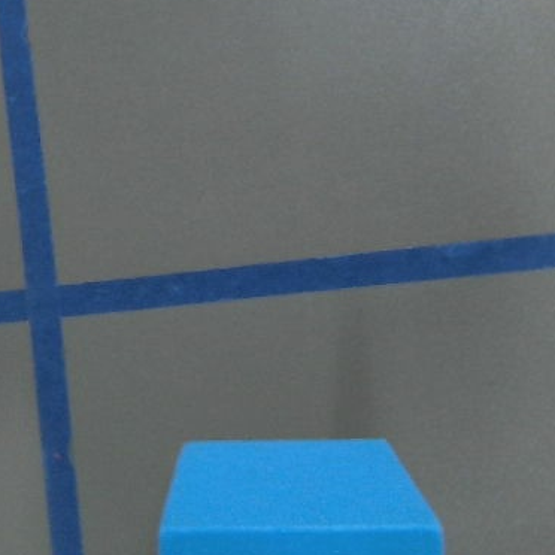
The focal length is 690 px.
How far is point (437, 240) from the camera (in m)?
0.202
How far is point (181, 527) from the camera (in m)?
0.115
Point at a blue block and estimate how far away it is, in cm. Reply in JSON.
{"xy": [269, 519], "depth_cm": 11.6}
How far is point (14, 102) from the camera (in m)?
0.217
